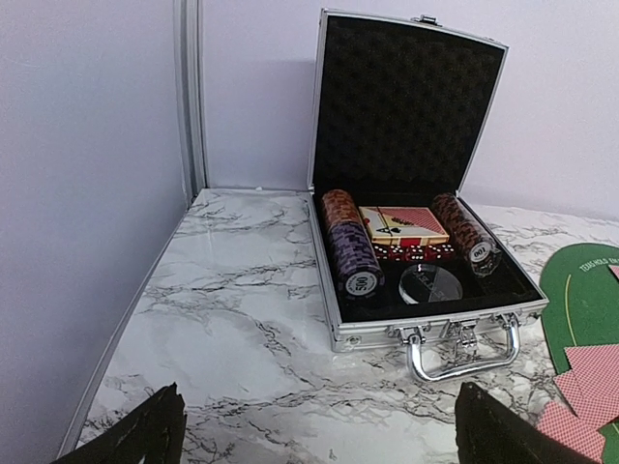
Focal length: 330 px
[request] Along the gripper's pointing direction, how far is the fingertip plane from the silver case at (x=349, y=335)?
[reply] 11.6cm
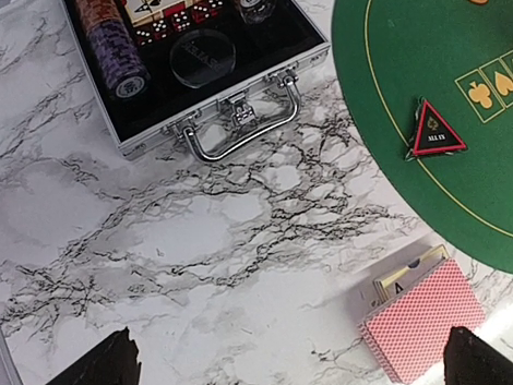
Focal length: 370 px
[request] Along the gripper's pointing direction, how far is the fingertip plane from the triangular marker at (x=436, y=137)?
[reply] 24.4cm
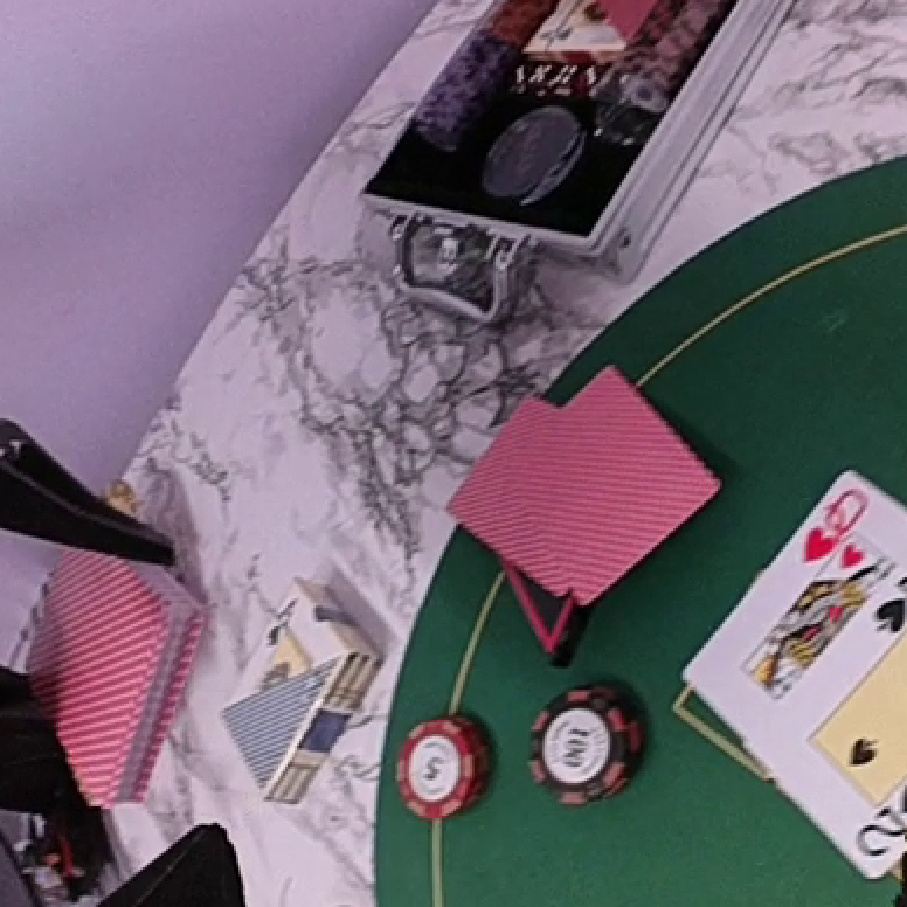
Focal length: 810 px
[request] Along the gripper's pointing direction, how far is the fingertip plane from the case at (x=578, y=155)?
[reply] 35.1cm
